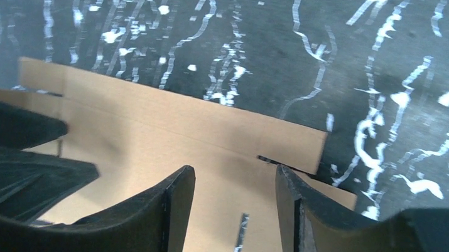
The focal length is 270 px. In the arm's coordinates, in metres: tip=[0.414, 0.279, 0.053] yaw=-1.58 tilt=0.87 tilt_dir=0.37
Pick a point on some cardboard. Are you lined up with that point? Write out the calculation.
Cardboard: pixel (232, 168)
Where the gripper would land if it went straight down: (256, 161)
Error right in the image ~ -0.019 m
Error up in the image ~ -0.006 m
Image right, in the arm's axes = (cos(yaw), sin(yaw)) = (cos(-1.58), sin(-1.58)) = (-0.009, -1.000)
Image up, in the arm's axes = (-sin(yaw), cos(yaw)) = (1.000, -0.009)
Move = error right * image right + error up * image up = -0.019 * (-0.009, -1.000) + (-0.006) * (1.000, -0.009) = (-0.006, 0.019) m
Goal = tip + move = (0.414, 0.279) + (-0.006, 0.019) = (0.408, 0.298) m
Length of the move = sqrt((-0.006)**2 + 0.019**2) = 0.01992 m
Lined up (within 0.02 m)? 0.01992 < 0.02, so yes
